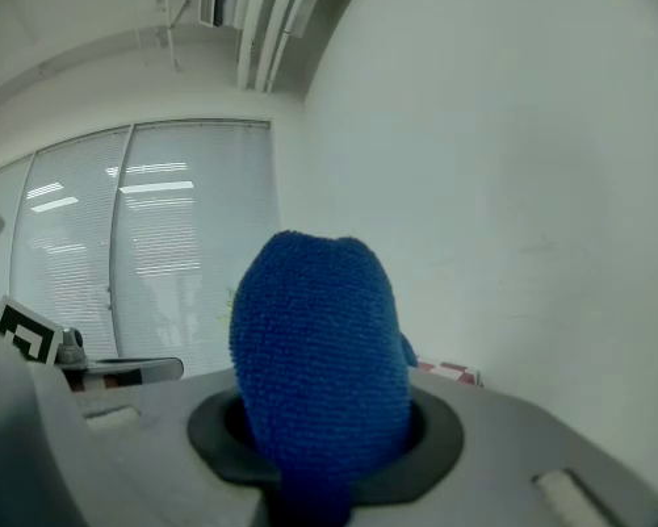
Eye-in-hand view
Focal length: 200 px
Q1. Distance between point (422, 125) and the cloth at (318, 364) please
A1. The segment joining point (422, 125) and the cloth at (318, 364) has a length of 27.2 in.

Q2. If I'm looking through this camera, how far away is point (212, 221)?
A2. The z-distance from the camera to point (212, 221) is 42.0 in.

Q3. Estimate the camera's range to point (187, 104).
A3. Point (187, 104) appears at a camera distance of 40.8 in.

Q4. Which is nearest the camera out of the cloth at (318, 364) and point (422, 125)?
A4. The nearer to the camera, of the cloth at (318, 364) and point (422, 125), is the cloth at (318, 364).

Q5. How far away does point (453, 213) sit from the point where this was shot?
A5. The photo places point (453, 213) at a depth of 18.1 in.

